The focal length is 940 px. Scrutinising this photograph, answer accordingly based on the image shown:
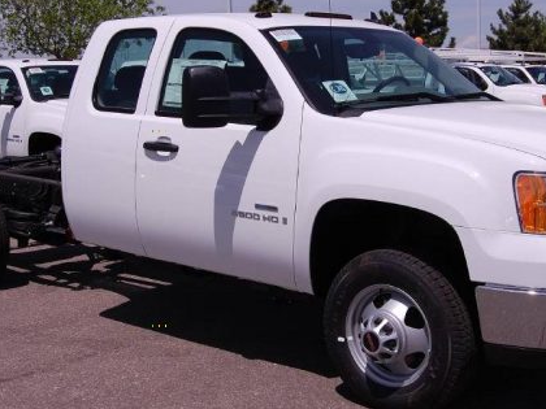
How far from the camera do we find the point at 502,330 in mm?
4268

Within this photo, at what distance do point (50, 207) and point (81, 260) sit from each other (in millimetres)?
1459

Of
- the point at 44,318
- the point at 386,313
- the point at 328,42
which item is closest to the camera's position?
the point at 386,313

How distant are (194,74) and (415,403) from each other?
2044mm

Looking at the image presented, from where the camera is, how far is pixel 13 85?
494 inches

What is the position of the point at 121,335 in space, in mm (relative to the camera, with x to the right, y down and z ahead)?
(-1014, 879, 6347)

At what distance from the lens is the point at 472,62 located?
2617 cm

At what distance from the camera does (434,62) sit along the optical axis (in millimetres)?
5988

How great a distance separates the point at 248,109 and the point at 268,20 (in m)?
0.82

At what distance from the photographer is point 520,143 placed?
4321mm

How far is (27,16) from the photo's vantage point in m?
28.2

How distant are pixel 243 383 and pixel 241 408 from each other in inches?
15.8

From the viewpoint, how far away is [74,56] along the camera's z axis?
94.7ft

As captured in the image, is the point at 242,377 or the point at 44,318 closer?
the point at 242,377

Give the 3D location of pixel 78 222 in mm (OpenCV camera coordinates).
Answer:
(-1283, 119, 6249)

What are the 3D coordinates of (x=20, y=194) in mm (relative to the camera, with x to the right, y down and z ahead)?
(-2020, -84, 7574)

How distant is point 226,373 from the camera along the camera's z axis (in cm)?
550

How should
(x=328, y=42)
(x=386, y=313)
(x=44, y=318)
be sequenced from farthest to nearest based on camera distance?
(x=44, y=318) → (x=328, y=42) → (x=386, y=313)

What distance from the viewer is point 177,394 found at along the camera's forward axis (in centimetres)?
516

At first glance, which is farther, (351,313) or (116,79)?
(116,79)

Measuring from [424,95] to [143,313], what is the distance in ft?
9.07

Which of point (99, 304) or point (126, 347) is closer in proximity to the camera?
point (126, 347)

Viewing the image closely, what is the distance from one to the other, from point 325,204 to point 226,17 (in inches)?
57.9
